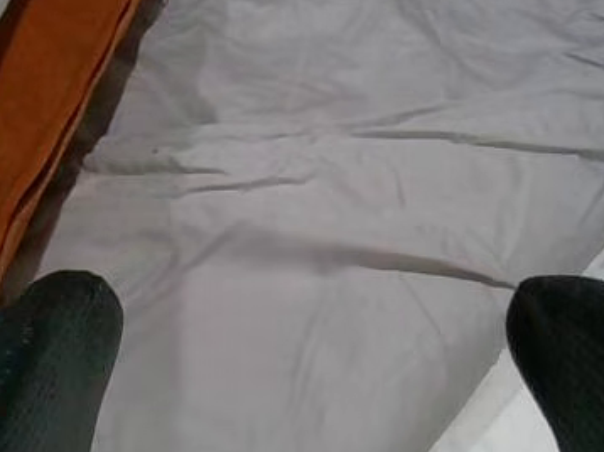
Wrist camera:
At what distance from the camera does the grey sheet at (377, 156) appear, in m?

approximately 0.388m

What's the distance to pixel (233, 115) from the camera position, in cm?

approximately 43.9cm

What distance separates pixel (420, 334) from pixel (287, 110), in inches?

approximately 7.5in

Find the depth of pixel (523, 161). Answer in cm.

approximately 39.5cm

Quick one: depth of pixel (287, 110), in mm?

approximately 446mm

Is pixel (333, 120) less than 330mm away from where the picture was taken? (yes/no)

no

